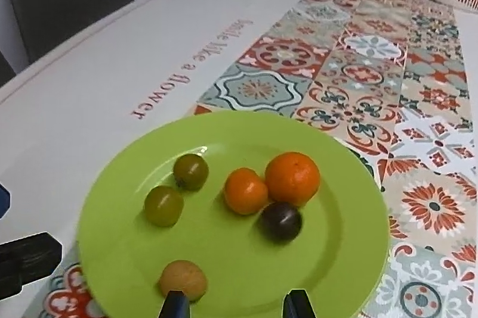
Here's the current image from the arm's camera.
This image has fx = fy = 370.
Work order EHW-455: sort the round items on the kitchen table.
What does the dark plum at pixel 281,222 measure across? Reply in plain English.
Answer:
To fit around the dark plum at pixel 281,222, the fingers should spread 0.029 meters.
Report the point-to-point distance between the green plate at pixel 135,257 and the tan fruit at pixel 181,280. Reply in plain English.
Answer:
As the crow flies, the green plate at pixel 135,257 to the tan fruit at pixel 181,280 is 0.049 meters.
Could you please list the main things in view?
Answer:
Plate, small round fruit-like items, patterned tablecloth, gripper tips
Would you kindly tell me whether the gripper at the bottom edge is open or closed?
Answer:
The gripper appears to be open, with a gap between its two dark tips.
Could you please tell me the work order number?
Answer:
The work order number is EHW-455.
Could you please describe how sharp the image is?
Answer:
The image is slightly soft, with fine details a little blurred.
